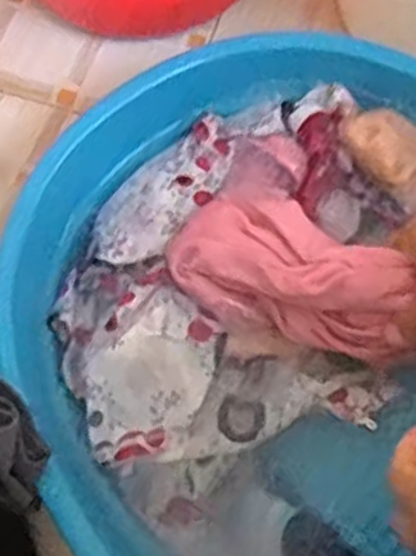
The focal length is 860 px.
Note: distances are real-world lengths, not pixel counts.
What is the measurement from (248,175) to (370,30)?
0.265 metres

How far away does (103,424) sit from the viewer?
1.965 feet

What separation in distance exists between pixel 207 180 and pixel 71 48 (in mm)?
264

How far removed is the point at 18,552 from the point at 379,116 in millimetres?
417

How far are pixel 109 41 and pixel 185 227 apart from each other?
28.0 cm

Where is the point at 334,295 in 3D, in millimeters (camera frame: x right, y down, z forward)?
(82, 10, 571)

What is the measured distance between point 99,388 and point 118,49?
0.371m

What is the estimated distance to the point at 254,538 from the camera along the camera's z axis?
1.941 feet

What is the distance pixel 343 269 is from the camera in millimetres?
573

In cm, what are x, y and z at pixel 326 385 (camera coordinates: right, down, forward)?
(8.1, 7.2, 60.8)

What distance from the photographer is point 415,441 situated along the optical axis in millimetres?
471

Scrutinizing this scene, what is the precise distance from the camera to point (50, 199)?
0.631m

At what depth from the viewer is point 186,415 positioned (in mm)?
599

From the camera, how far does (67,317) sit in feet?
2.051

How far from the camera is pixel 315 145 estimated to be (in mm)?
662

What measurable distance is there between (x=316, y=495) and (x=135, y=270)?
202 millimetres

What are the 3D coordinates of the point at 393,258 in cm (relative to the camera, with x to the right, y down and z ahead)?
(11.9, -1.4, 55.9)

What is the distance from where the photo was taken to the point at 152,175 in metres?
0.668
